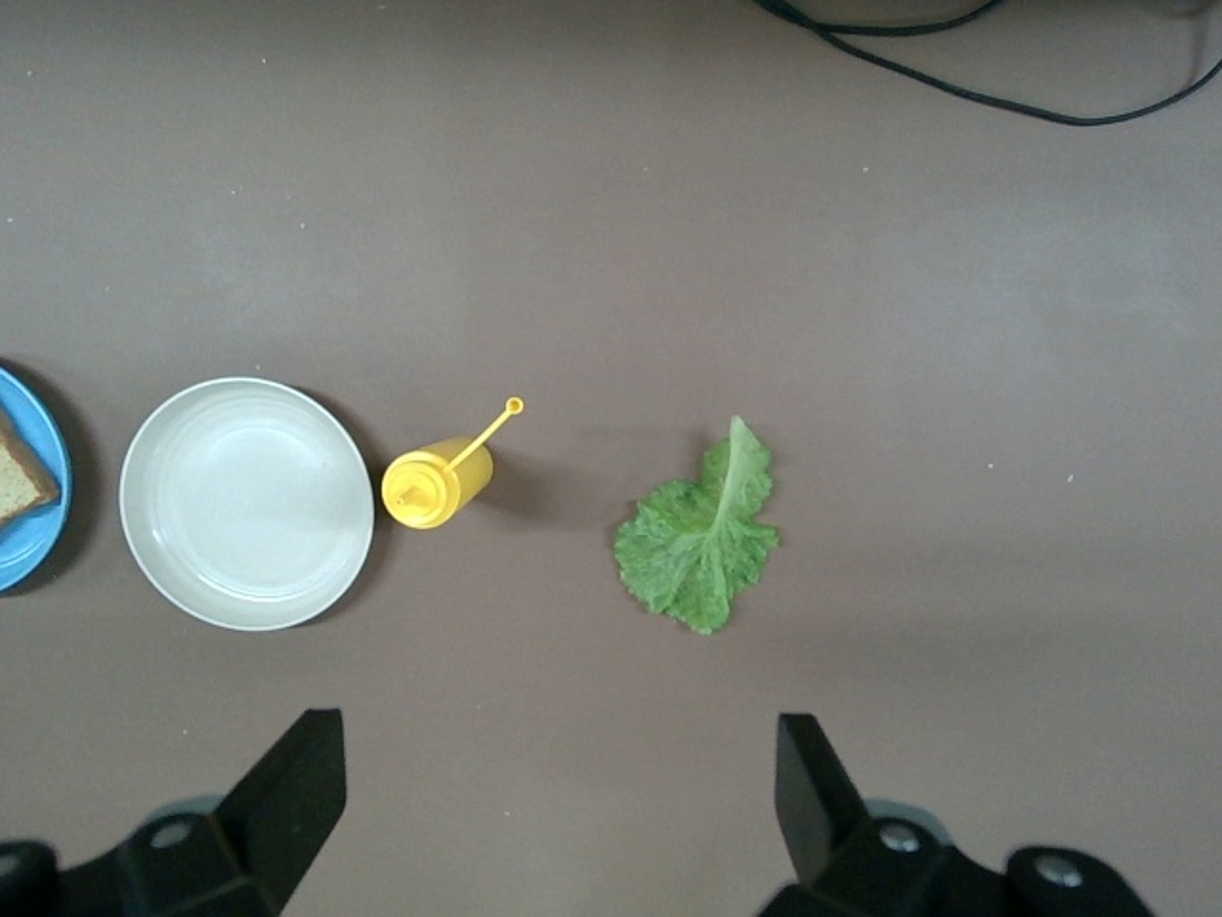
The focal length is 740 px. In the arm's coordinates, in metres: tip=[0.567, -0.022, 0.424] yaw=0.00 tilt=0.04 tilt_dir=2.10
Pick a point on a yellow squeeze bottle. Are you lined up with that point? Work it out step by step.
Yellow squeeze bottle: pixel (430, 482)
Spot straight below the gripper: (607, 492)
Gap right in the picture ≈ -0.100 m
Gap up in the picture ≈ 0.026 m
Picture right, in the arm's axes = (cos(yaw), sin(yaw)) = (cos(0.00), sin(0.00)) = (1.000, 0.000)
Picture up, in the arm's axes = (-sin(yaw), cos(yaw)) = (0.000, 1.000)
Move = gap right × picture right + gap up × picture up = -0.100 × (1.000, 0.000) + 0.026 × (0.000, 1.000) = (-0.100, 0.026) m
Goal = tip + move = (0.567, -0.022) + (-0.100, 0.026) = (0.467, 0.004) m
Distance to move = √((-0.100)² + 0.026²) = 0.103 m
Lined up (within 0.02 m)? 0.103 ≥ 0.02, so no
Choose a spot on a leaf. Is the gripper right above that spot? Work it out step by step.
Leaf: pixel (694, 545)
Spot straight below the gripper: (607, 492)
Gap right in the picture ≈ 0.066 m
Gap up in the picture ≈ -0.040 m
Picture right, in the arm's axes = (cos(yaw), sin(yaw)) = (cos(0.00), sin(0.00)) = (1.000, 0.000)
Picture up, in the arm's axes = (-sin(yaw), cos(yaw)) = (0.000, 1.000)
Move = gap right × picture right + gap up × picture up = 0.066 × (1.000, 0.000) + (-0.040) × (0.000, 1.000) = (0.066, -0.040) m
Goal = tip + move = (0.567, -0.022) + (0.066, -0.040) = (0.633, -0.062) m
Distance to move = √(0.066² + (-0.040)²) = 0.077 m
Lined up (within 0.02 m)? 0.077 ≥ 0.02, so no
